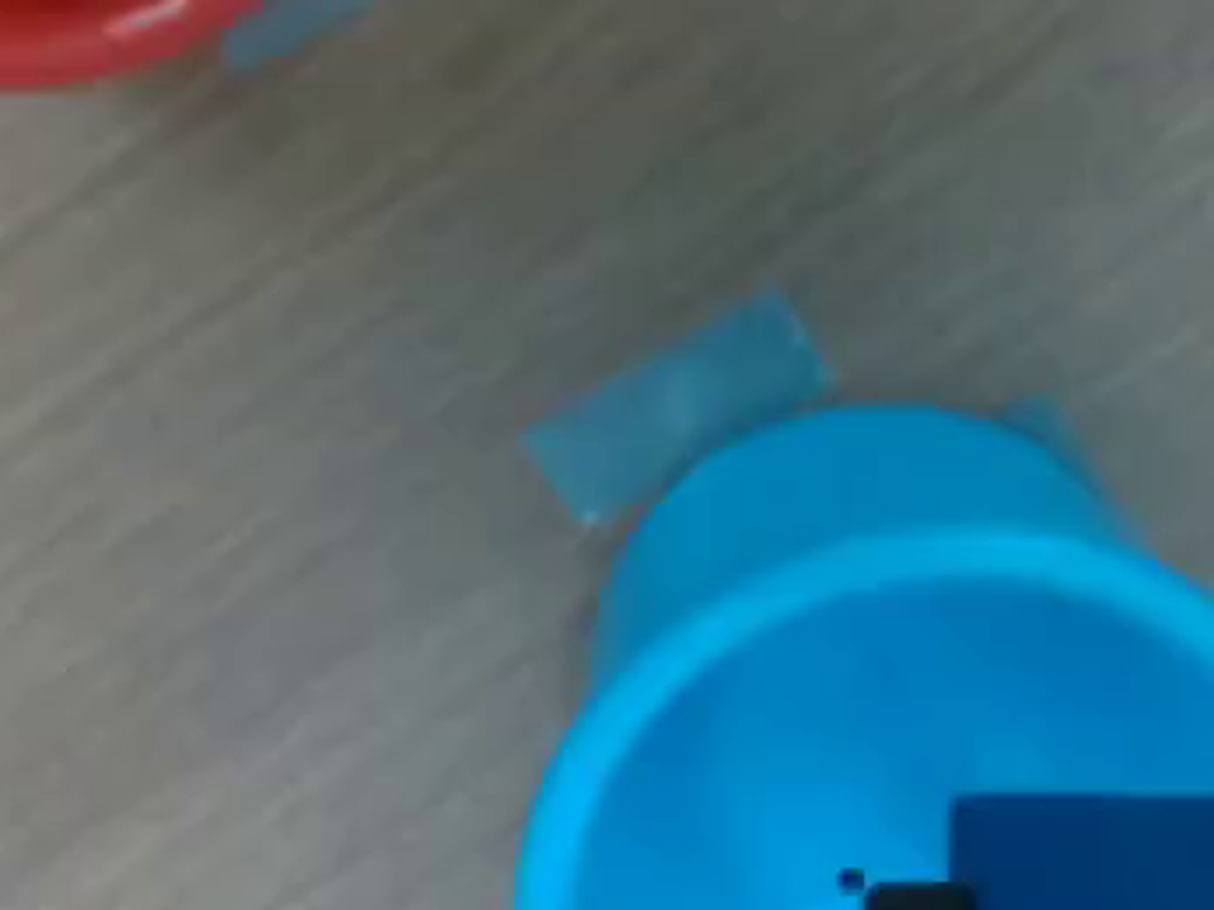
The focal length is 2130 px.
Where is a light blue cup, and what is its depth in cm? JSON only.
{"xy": [932, 673], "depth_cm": 31.8}
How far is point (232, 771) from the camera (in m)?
0.322
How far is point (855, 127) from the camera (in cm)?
30.1
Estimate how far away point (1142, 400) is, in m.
0.314
